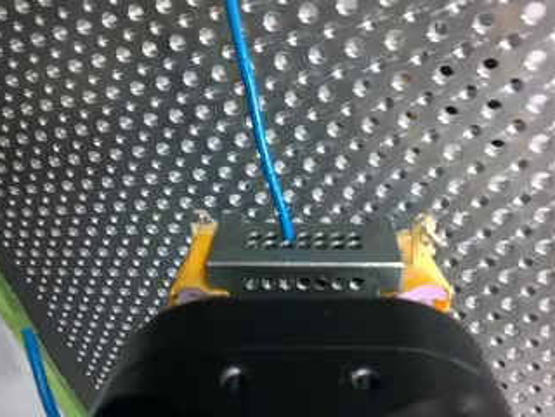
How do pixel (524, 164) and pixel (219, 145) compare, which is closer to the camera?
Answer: pixel (524, 164)
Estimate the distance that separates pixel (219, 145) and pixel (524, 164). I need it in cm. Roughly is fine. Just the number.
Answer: 17
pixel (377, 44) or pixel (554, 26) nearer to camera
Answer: pixel (554, 26)
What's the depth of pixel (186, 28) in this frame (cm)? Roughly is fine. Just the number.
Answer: 29
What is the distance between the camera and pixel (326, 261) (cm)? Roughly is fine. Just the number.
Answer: 11
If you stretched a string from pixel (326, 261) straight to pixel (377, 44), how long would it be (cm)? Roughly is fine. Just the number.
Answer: 17
